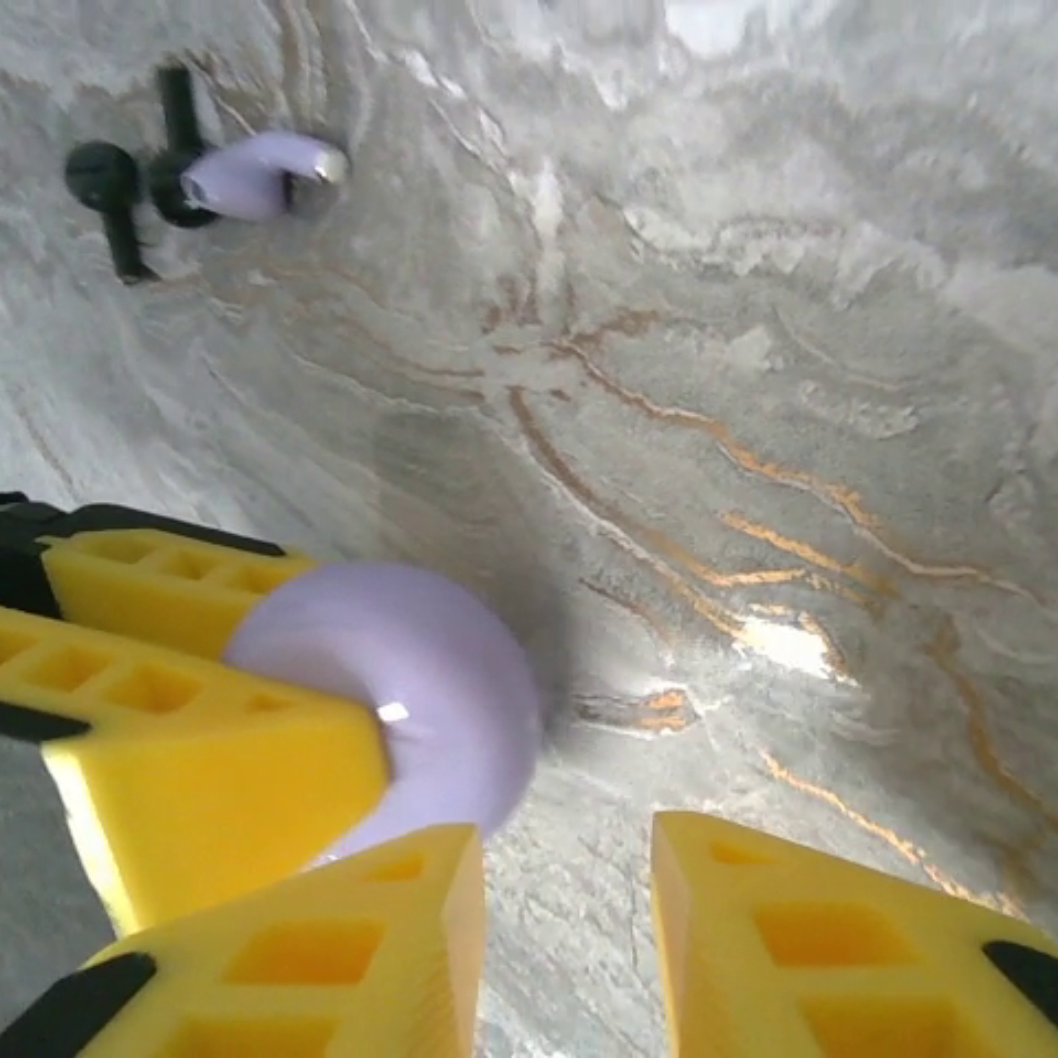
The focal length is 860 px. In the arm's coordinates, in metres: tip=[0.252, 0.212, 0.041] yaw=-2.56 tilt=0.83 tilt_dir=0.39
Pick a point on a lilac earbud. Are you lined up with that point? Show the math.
Lilac earbud: at (232, 181)
Spot straight below the gripper: (732, 749)
Offset right in the image ≈ -0.096 m
Offset up in the image ≈ 0.076 m
Image right, in the arm's axes = (cos(yaw), sin(yaw)) = (cos(-2.56), sin(-2.56)) = (-0.836, -0.549)
Image up, in the arm's axes = (-sin(yaw), cos(yaw)) = (0.549, -0.836)
Move = offset right × image right + offset up × image up = -0.096 × (-0.836, -0.549) + 0.076 × (0.549, -0.836) = (0.122, -0.011) m
Goal = tip + move = (0.252, 0.212) + (0.122, -0.011) = (0.374, 0.201) m
Length of the move = √(0.122² + (-0.011)²) = 0.122 m
Lined up (within 0.02 m)? 0.122 ≥ 0.02, so no
